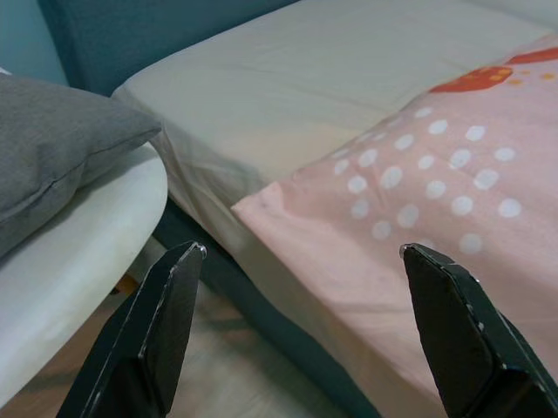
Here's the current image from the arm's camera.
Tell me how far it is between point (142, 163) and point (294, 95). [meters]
0.287 metres
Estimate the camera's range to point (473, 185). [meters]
0.209 metres
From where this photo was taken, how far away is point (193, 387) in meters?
0.665 metres
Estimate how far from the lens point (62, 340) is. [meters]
0.295 metres
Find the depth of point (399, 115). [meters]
0.288 metres
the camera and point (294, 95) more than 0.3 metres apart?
Yes
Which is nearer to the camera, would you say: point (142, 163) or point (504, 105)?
Point (504, 105)
